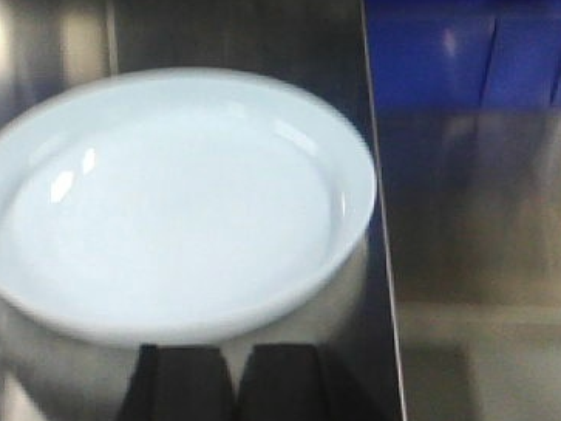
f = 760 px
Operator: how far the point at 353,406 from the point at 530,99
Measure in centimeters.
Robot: Approx. 96.9cm.
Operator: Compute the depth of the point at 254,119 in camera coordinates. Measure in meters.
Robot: Approx. 0.395m.
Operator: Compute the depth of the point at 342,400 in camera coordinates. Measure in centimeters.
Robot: Approx. 10.0cm.
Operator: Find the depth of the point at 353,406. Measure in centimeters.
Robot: Approx. 9.9cm.
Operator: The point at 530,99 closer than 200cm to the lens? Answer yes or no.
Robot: Yes.
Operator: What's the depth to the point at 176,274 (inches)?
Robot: Approx. 12.4in.
